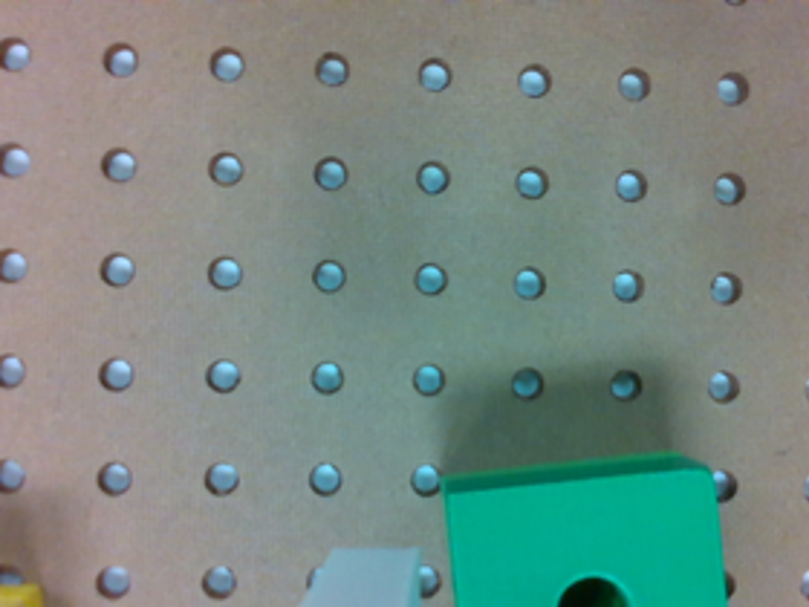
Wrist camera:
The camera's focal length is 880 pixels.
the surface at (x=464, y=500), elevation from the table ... 3 centimetres.
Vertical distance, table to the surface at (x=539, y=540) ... 3 centimetres.
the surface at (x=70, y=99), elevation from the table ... 0 centimetres.
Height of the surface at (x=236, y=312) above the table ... 0 centimetres.
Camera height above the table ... 22 centimetres.
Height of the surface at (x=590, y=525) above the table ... 3 centimetres.
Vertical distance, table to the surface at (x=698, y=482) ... 3 centimetres.
